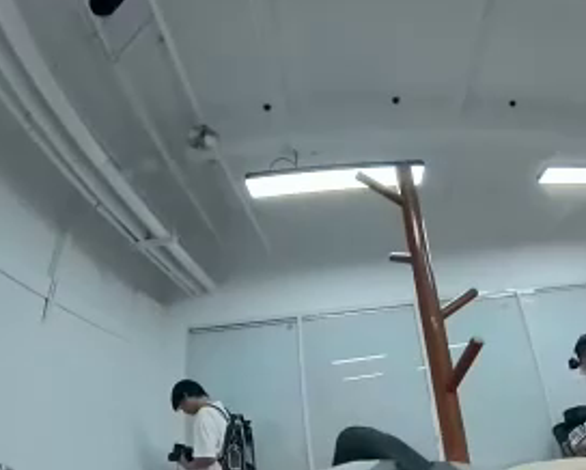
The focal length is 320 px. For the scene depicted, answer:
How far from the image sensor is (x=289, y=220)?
3464 millimetres

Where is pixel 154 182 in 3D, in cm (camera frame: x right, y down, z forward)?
(-124.1, -48.0, 306.1)

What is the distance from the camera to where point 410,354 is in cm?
249.9

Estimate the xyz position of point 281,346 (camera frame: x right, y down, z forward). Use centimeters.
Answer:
(-13.4, 94.1, 277.8)

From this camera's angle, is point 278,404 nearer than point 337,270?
Yes

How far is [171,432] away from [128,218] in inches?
69.14

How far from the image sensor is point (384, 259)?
3.04 meters

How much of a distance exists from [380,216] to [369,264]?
0.56m

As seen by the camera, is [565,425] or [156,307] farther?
[156,307]

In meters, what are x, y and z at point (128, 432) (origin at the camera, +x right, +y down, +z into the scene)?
(-1.309, 1.342, 2.187)

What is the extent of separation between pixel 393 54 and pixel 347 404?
2742 millimetres

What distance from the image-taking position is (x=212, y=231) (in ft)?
10.67

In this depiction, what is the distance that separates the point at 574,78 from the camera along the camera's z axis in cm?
204.5

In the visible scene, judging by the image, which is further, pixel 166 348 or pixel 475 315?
pixel 166 348

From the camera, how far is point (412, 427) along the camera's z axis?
216.1cm

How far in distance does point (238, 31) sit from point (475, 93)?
187.7 cm

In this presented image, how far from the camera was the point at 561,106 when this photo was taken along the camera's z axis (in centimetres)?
227.2

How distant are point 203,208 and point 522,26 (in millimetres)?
3053

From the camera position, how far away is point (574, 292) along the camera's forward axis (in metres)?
2.41

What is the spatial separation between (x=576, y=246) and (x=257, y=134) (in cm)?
347.4

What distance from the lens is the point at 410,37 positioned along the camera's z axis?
2.16m
